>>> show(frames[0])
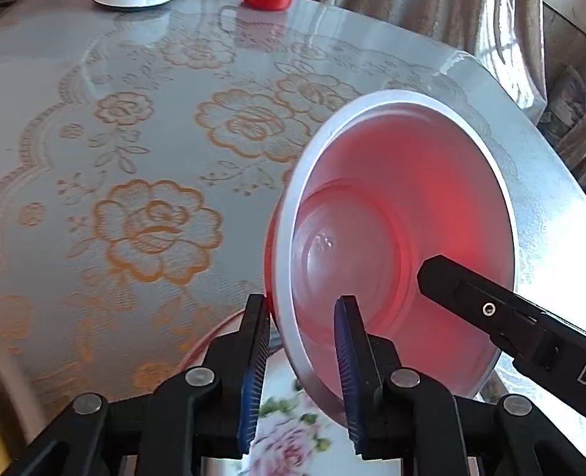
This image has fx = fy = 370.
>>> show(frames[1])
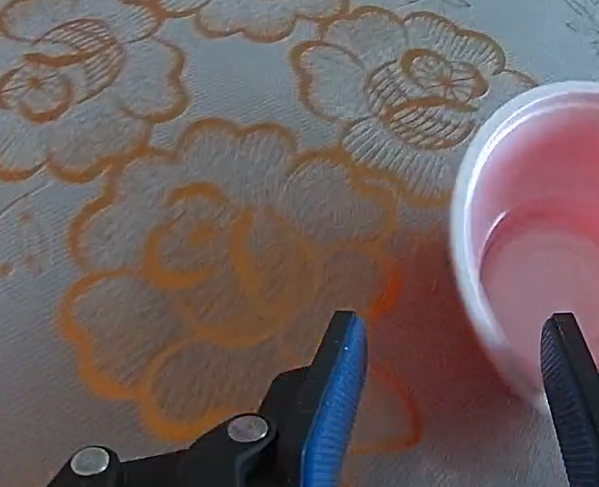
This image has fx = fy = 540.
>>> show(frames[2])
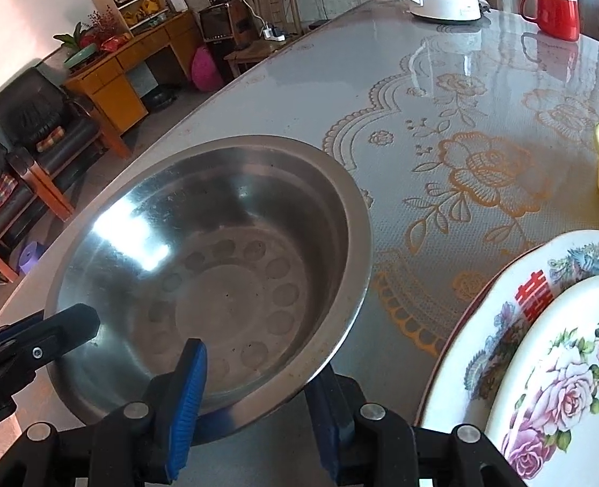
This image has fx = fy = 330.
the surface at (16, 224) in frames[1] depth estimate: 17.2 centimetres
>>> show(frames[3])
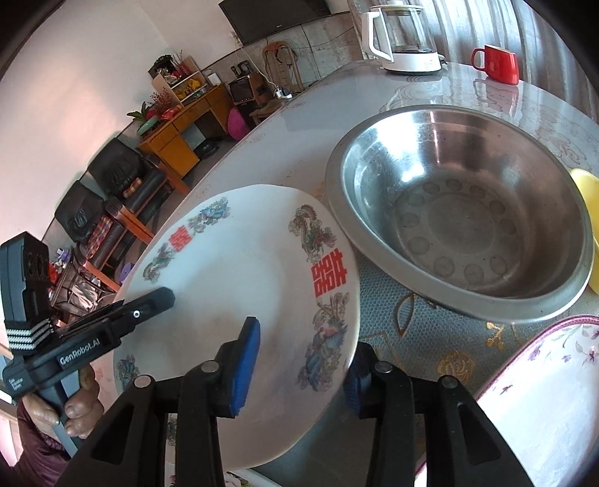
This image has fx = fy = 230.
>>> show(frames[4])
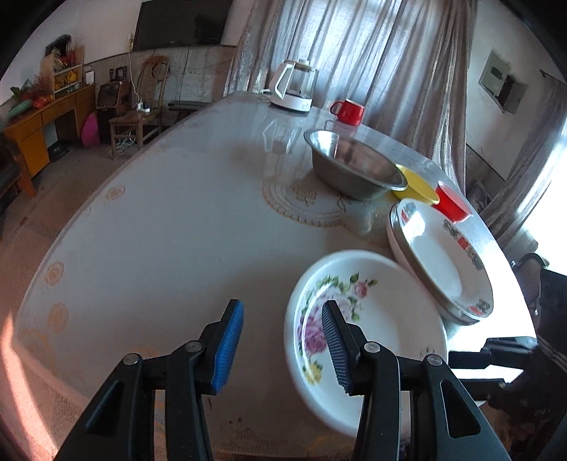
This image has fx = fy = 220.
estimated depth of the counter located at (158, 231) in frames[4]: 17.9 centimetres
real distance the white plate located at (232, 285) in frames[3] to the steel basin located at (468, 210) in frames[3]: 18.5 centimetres
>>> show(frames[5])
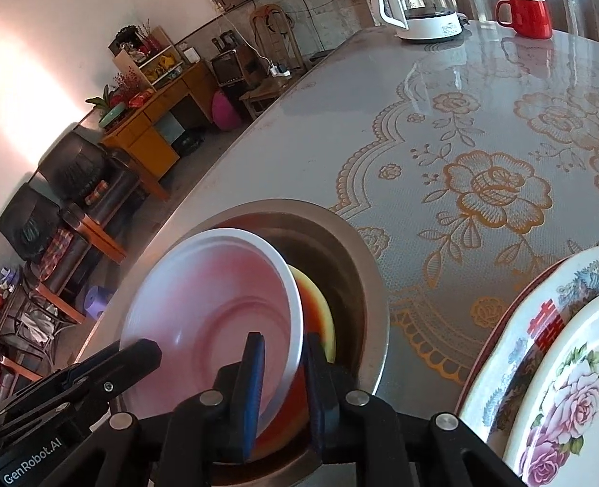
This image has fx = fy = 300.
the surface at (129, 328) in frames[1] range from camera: 16.3 centimetres
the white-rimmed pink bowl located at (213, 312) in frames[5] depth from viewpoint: 15.5 centimetres
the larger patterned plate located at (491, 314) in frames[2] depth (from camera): 10.4 centimetres
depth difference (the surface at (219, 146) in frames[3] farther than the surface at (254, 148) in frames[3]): 220.1 centimetres
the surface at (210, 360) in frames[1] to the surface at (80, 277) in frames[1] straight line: 5.1 centimetres
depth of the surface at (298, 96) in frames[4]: 54.7 centimetres
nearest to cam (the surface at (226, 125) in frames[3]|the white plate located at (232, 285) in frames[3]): the white plate located at (232, 285) in frames[3]
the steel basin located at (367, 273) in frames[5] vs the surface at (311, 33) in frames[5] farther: the surface at (311, 33) in frames[5]
